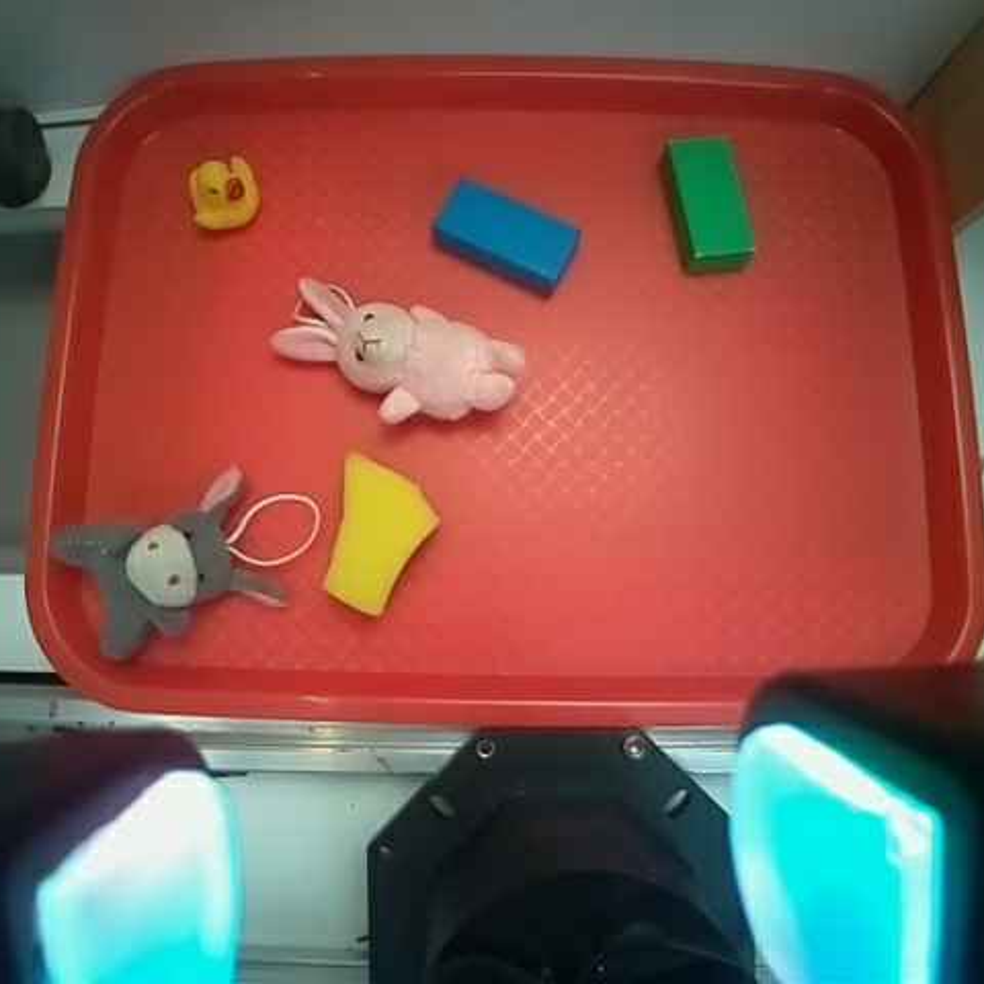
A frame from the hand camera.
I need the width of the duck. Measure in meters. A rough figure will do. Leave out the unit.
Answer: 0.03
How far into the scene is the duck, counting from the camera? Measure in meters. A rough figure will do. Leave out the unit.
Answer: 0.29
